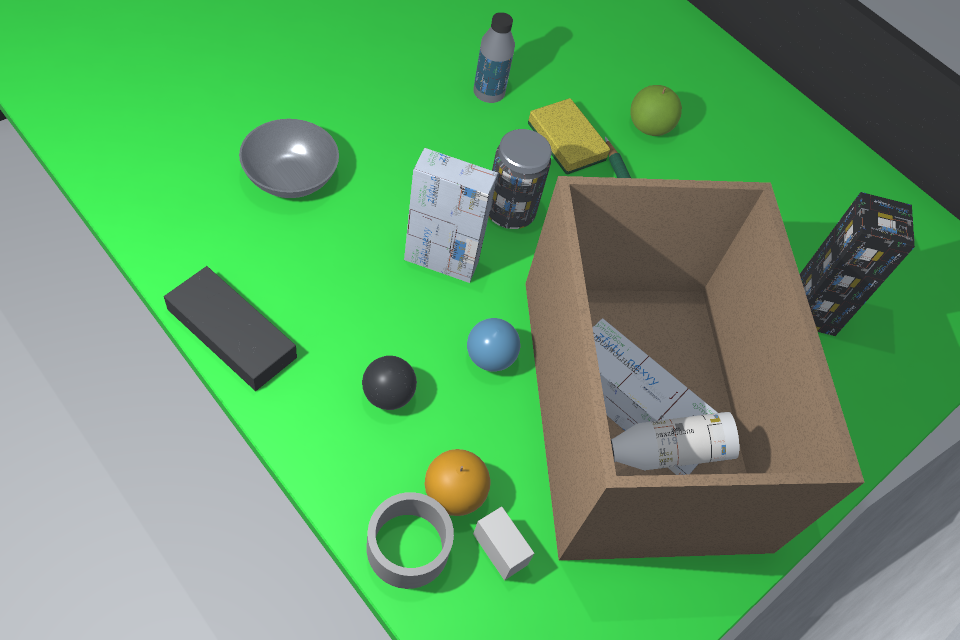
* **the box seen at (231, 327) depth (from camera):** 43.3 in
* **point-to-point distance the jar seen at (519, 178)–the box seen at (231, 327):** 16.1 in
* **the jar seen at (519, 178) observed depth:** 46.6 in
